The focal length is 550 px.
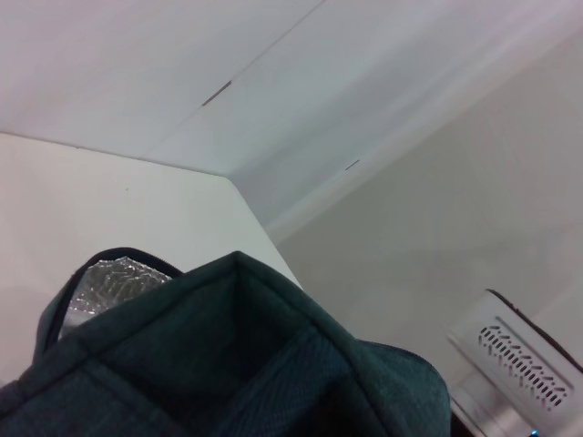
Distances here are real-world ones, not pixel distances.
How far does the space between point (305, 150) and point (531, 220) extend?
73.8 cm

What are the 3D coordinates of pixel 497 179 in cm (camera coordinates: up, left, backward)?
(10.4, -53.8, -141.8)

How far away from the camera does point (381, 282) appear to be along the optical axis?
1.503 m

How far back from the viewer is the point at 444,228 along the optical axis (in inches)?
57.38

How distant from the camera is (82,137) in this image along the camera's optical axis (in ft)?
1.817

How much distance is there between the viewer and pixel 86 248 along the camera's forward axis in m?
0.482

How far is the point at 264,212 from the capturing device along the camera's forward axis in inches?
48.30

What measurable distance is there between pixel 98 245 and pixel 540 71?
1233 millimetres

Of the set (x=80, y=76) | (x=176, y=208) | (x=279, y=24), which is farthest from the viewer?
(x=176, y=208)

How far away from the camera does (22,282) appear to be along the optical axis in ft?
1.301

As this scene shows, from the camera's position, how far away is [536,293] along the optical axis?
56.95 inches

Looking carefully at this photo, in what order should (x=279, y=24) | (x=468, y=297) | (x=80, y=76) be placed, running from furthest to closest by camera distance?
(x=468, y=297)
(x=279, y=24)
(x=80, y=76)

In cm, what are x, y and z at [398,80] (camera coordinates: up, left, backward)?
(23.1, -18.5, -91.6)

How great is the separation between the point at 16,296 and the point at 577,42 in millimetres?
1384

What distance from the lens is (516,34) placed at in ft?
3.447

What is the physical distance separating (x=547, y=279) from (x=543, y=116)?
414 millimetres

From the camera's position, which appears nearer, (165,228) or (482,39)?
(165,228)

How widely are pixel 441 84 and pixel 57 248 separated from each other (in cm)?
84.2

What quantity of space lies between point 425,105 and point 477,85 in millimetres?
177

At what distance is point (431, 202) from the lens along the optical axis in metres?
1.457

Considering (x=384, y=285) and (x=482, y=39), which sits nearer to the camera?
(x=482, y=39)

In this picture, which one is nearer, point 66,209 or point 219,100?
point 66,209

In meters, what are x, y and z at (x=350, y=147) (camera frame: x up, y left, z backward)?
(0.149, -0.131, -1.132)
